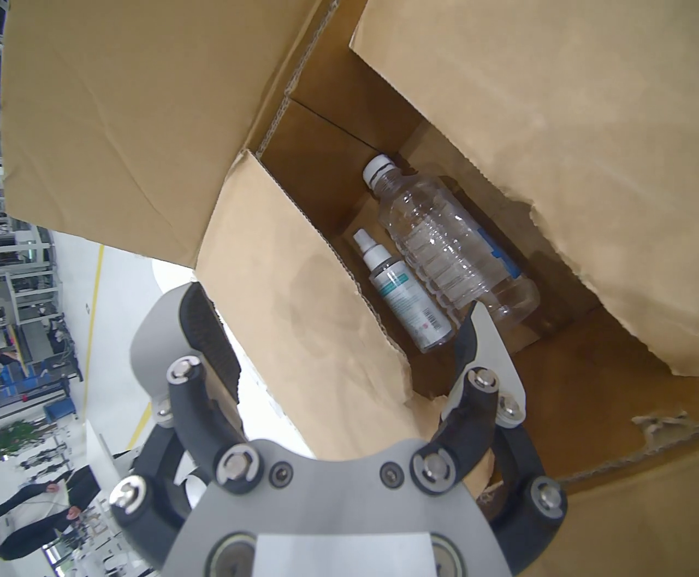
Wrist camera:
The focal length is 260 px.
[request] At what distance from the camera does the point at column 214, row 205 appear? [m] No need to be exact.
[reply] 0.20m
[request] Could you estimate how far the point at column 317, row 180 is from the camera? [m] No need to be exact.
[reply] 0.23m
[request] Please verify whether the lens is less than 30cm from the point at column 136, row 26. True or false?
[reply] true
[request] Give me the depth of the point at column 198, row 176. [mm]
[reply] 179mm
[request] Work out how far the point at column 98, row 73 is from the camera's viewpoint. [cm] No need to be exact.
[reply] 12cm
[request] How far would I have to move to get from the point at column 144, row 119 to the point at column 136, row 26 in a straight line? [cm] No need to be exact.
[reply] 4cm
